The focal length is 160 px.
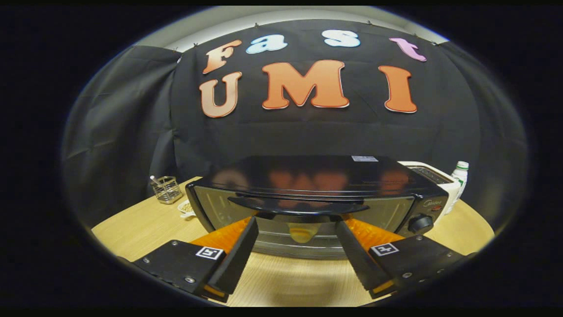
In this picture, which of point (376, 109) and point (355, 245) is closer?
point (355, 245)

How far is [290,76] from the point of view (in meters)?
0.593

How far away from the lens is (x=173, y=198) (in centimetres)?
54.0

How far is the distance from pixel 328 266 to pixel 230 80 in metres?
0.892

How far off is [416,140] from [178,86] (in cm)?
139.1

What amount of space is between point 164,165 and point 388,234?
1152 millimetres

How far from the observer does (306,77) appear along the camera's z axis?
0.576m

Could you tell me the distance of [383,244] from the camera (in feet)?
0.220

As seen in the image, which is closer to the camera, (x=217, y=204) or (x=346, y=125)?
(x=217, y=204)

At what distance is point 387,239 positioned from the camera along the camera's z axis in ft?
0.256

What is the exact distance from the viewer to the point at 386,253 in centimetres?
5.7

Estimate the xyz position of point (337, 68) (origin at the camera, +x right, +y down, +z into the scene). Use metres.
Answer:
(0.224, -0.431, 0.525)

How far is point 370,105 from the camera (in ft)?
1.745

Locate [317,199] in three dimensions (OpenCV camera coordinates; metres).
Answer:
(0.038, 0.050, 0.161)

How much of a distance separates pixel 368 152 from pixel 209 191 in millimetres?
602

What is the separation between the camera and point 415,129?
49.1 centimetres

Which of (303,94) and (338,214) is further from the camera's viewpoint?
(303,94)
